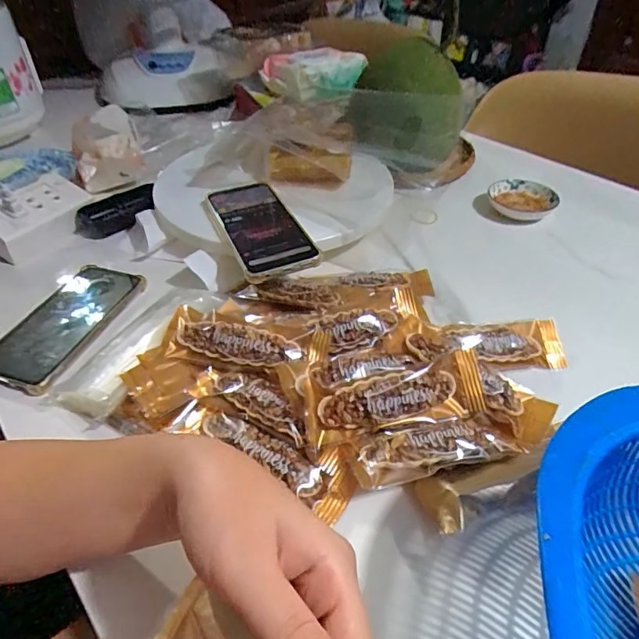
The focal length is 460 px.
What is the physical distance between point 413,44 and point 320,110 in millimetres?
161

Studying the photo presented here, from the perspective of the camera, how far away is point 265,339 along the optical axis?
378 millimetres

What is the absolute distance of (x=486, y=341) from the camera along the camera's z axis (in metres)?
0.406

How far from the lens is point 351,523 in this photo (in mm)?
317

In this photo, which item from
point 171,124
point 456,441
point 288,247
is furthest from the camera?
point 171,124

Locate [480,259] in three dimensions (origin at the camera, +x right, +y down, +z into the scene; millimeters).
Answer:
(217, -81, 624)

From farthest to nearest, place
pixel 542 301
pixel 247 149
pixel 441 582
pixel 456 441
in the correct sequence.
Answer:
pixel 542 301 → pixel 247 149 → pixel 456 441 → pixel 441 582

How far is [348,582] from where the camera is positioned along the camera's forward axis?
0.187 m

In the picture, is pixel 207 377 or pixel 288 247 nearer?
pixel 207 377

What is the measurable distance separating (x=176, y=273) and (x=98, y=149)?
285 mm

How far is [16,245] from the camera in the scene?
0.546 meters

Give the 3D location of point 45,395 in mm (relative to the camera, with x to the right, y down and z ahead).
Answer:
(-232, 65, 391)

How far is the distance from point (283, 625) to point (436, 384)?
21.7 centimetres

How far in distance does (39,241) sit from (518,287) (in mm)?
608

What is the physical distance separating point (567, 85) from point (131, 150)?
0.751 meters

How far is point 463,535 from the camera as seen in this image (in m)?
0.307

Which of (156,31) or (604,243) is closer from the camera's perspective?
(604,243)

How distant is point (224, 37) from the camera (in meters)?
0.852

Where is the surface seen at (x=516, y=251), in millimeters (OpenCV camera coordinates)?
(259, -89, 610)

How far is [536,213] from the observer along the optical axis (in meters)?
0.601

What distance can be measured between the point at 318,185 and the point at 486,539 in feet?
1.461

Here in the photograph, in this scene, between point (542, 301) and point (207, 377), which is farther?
point (542, 301)

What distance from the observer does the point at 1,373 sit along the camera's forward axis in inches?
15.89
